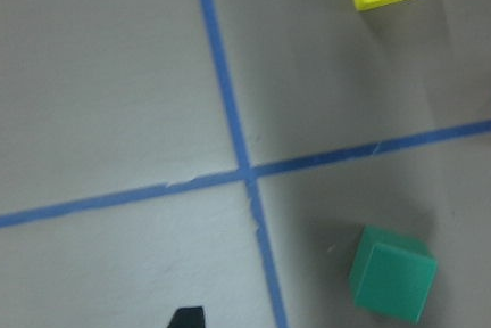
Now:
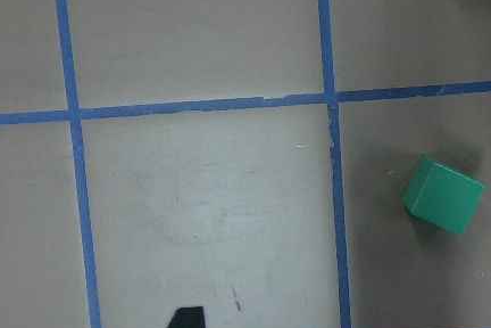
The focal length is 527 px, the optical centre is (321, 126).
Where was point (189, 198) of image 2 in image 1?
[97, 310]
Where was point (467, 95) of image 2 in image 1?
[407, 150]
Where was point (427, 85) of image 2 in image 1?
[359, 145]
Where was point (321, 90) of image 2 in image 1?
[234, 166]
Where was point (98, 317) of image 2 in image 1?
out of view
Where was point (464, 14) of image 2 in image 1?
[390, 56]
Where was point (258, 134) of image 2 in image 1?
[168, 227]
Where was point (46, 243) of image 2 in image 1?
out of view
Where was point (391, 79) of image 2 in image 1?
[315, 142]
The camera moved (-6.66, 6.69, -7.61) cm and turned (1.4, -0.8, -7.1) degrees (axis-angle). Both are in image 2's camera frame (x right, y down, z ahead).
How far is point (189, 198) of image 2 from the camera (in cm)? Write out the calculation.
Match in image 1: (97, 310)
Lens distortion: small
With the camera's turn undone = (97, 310) rotated by (-1.4, 0.8, 7.1) degrees = (82, 295)
Shift in x = 82 − 189 = -107 px
Pixels from centre = 82 − 321 = -239 px
Depth = (focal length × move right − pixels from centre × move ahead) / shift = (527 × (-6.66) − (-239) × (-7.61)) / (-107) = (-3509.82 − 1818.79) / (-107) = -5328.61 / (-107) = 49.8 cm
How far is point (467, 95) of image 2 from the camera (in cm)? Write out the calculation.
Match in image 1: (407, 150)
Lens distortion: small
With the camera's turn undone = (407, 150) rotated by (-1.4, 0.8, 7.1) degrees = (410, 174)
Shift in y = 174 − 95 = 79 px
Pixels from centre = 174 − 126 = 48 px
Depth = (focal length × move down − pixels from centre × move ahead) / shift = (527 × 6.69 − 48 × (-7.61)) / 79 = (3525.63 − (-365.28)) / 79 = 3890.91 / 79 = 49.3 cm
